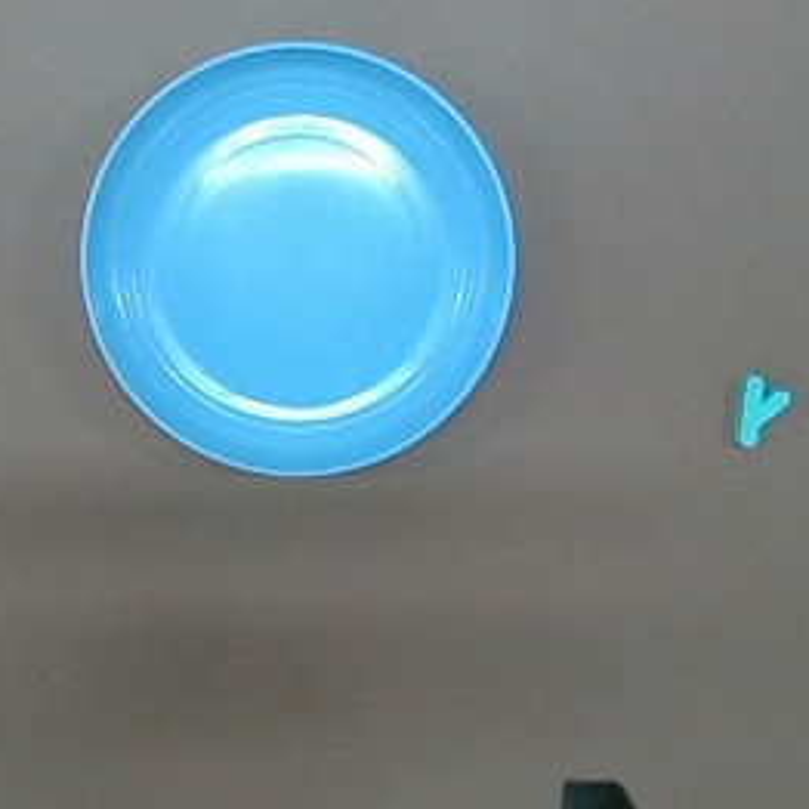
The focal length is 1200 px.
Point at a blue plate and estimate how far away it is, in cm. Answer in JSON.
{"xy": [294, 251], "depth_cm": 56.1}
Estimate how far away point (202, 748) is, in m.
0.60
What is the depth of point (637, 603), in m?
0.59
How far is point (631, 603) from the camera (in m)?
0.59
